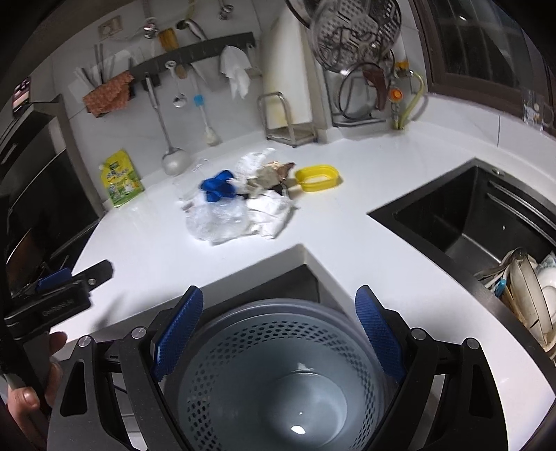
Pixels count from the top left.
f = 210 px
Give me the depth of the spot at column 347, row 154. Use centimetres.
Roughly 44.7 cm from the viewpoint.
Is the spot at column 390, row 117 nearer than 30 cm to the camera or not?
No
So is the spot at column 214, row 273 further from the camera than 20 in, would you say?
No
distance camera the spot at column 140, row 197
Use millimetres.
I'd estimate 581 mm.
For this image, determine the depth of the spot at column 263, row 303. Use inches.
Roughly 10.5 in.
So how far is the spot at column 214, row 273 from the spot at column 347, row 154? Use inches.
About 15.3 in, straight-line.
